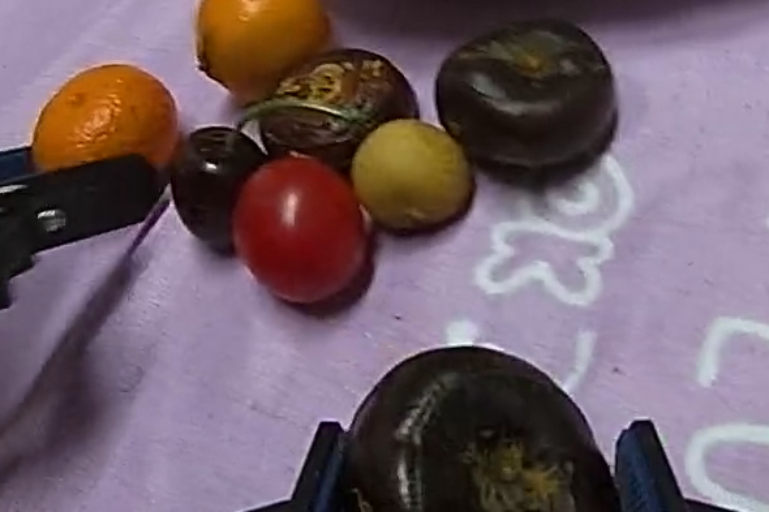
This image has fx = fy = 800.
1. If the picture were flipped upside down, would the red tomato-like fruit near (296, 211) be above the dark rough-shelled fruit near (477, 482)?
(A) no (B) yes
A
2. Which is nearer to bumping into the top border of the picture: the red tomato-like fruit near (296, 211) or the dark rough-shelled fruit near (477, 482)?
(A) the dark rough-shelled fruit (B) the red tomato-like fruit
B
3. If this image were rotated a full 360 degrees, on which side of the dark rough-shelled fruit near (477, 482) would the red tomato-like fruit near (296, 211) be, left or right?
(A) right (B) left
B
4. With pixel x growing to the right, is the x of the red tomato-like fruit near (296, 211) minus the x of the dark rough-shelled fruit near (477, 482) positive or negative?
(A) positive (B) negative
B
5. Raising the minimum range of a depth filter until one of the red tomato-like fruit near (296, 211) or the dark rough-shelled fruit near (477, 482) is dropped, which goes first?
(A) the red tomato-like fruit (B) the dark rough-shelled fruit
B
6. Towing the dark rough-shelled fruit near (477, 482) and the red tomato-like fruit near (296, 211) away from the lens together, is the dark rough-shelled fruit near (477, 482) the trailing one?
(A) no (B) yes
B
